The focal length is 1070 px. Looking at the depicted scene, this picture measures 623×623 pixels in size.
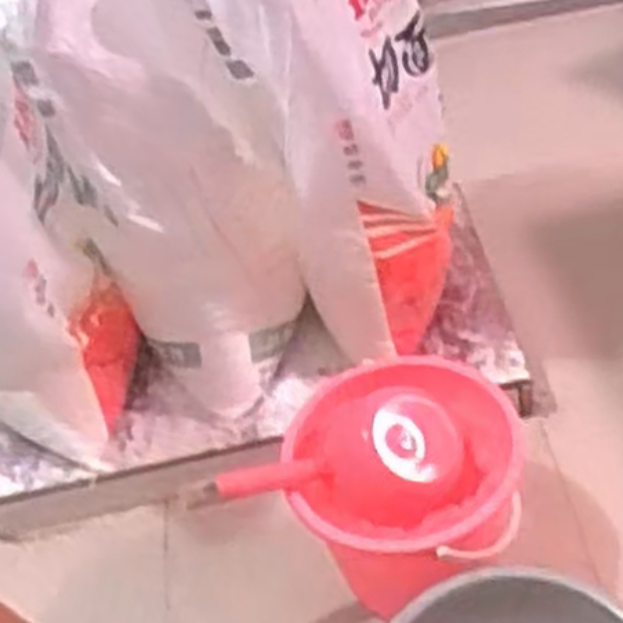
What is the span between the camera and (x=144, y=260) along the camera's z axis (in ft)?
5.376

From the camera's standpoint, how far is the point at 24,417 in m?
1.730

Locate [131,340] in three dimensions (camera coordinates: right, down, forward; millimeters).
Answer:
(-278, 44, 1729)

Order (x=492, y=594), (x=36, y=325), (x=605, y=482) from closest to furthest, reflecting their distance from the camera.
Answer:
(x=492, y=594)
(x=36, y=325)
(x=605, y=482)

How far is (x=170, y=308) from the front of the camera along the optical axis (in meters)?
1.698

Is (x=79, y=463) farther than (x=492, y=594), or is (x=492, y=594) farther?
(x=79, y=463)

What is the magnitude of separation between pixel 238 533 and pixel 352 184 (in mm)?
557

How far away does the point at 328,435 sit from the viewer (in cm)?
140.4

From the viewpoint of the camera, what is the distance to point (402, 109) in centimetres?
152.4

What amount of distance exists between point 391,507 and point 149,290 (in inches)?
21.52

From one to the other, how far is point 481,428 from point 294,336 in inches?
16.49

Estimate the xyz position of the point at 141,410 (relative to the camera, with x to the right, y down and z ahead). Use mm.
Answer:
(-266, 156, 1753)

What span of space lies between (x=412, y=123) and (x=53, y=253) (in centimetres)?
53.8

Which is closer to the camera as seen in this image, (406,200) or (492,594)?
(492,594)

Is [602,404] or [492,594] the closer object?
[492,594]

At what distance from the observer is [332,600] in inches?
62.85

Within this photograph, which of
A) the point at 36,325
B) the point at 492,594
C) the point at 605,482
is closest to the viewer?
the point at 492,594

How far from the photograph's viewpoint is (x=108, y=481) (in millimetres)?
1708

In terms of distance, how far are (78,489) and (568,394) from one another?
31.72 inches

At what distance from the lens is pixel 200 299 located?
5.513 ft

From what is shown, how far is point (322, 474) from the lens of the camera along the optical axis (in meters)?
1.393

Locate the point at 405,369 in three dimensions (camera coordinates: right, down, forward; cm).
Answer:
(13.0, 7.9, 147.2)

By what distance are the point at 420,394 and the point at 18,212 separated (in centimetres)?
56.5
